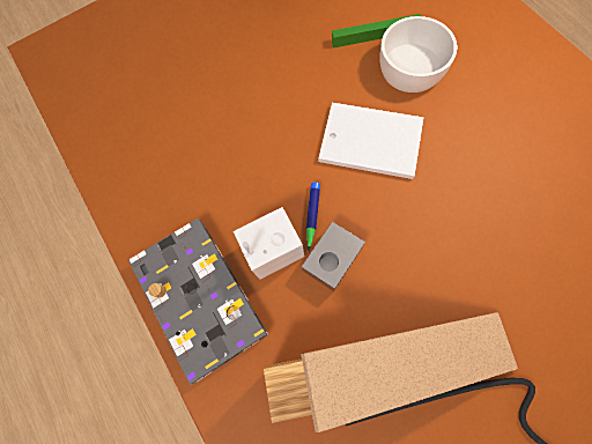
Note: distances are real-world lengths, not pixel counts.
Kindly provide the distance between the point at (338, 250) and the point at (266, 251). approx. 8.6 centimeters
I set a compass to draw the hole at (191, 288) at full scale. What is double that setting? approx. 1.5 centimeters
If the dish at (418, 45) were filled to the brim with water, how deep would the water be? approx. 4.0 centimeters
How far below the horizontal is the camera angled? approx. 72 degrees
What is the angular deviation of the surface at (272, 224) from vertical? approx. 90 degrees
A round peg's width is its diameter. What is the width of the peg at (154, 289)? approx. 1.5 centimeters
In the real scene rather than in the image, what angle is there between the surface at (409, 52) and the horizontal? approx. 0 degrees
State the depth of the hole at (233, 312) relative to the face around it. approx. 0.6 centimeters
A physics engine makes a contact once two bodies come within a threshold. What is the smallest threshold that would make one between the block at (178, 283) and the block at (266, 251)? approx. 2.5 centimeters
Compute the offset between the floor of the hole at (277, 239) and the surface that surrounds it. approx. 0.4 centimeters
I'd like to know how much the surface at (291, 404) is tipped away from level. approx. 0 degrees
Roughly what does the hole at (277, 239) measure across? approx. 1.6 centimeters
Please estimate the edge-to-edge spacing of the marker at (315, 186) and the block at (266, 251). approx. 0.6 centimeters
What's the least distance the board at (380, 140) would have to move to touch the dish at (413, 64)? approx. 3.9 centimeters
